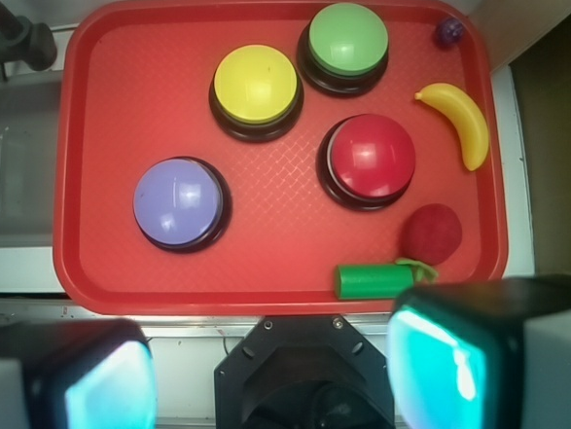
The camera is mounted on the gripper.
distance camera to the spot at pixel (251,89) (cm): 27.3
the spot at pixel (350,289)–the spot at pixel (548,126) distance (cm): 24.7
farther target (the spot at pixel (526,94), the spot at pixel (350,289)): spot at pixel (526,94)
lens-to-spot at pixel (77,296) distance (cm): 26.3
